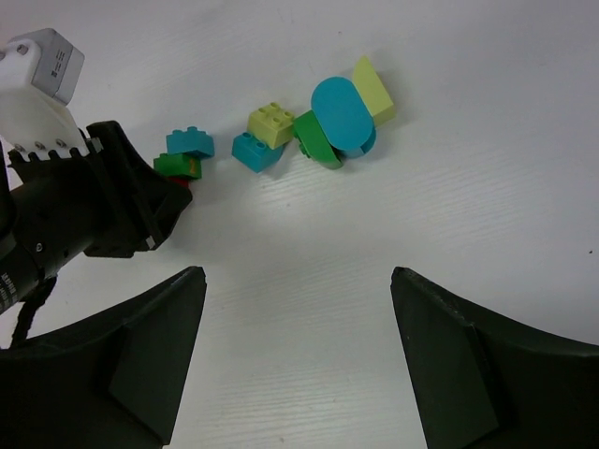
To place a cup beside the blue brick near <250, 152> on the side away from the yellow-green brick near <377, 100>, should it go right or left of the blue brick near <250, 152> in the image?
left
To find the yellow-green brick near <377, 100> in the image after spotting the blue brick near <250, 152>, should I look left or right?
right
